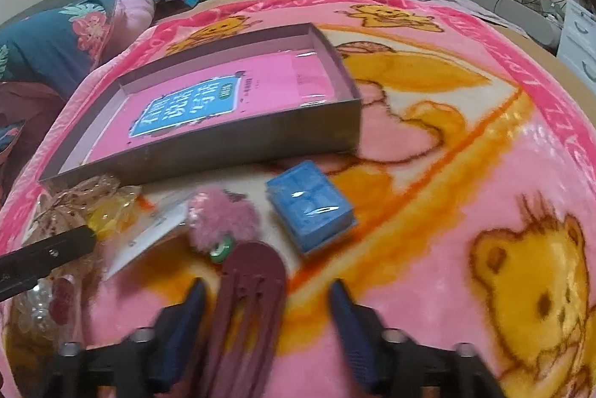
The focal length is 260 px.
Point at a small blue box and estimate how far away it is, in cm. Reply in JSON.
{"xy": [311, 206], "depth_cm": 12.2}
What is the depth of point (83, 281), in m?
0.15
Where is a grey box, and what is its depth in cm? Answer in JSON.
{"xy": [228, 144], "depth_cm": 16.6}
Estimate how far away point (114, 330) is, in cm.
12.5
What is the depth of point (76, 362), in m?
0.06
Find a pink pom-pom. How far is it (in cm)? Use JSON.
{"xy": [219, 217], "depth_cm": 12.4}
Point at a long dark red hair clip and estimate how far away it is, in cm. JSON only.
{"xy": [241, 345], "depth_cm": 10.3}
